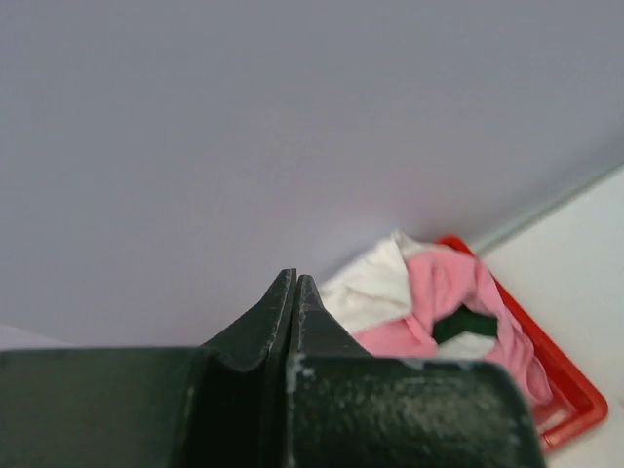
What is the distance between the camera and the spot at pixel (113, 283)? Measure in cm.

45.4cm

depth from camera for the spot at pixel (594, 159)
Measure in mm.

595mm

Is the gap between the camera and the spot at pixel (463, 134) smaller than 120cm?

Yes

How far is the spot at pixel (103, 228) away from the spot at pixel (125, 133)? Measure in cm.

11.6cm

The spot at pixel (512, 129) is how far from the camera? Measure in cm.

49.2cm

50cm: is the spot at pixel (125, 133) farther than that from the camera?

No

